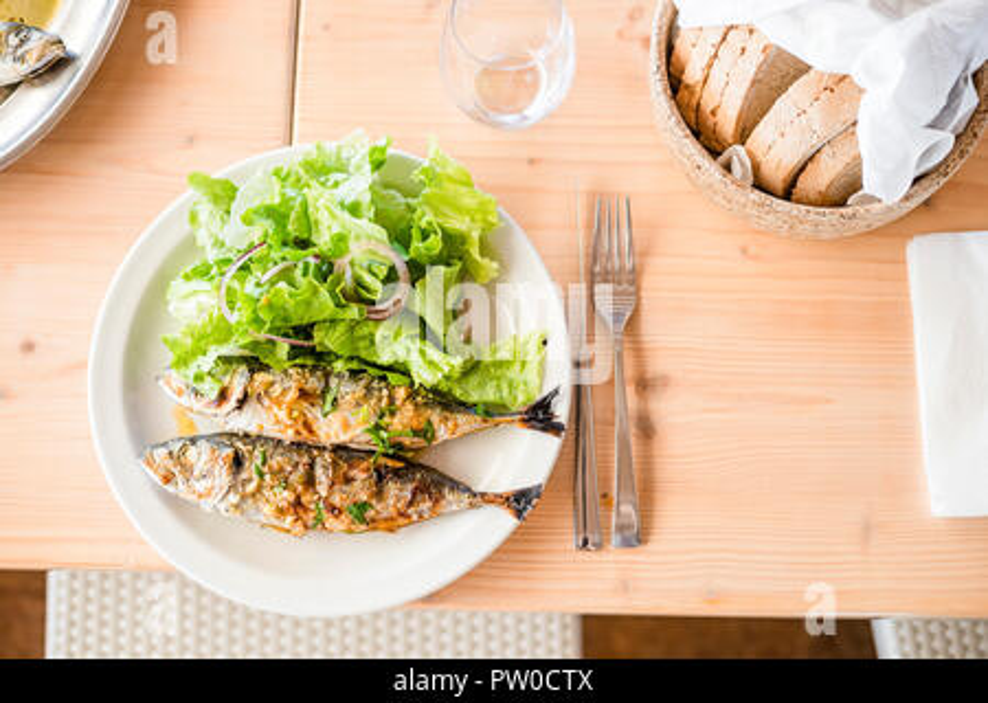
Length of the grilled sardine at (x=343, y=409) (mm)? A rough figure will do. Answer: 229
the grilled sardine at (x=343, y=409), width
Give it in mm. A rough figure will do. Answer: 38
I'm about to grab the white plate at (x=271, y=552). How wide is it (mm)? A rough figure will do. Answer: 272
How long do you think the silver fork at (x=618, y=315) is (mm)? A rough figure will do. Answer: 208
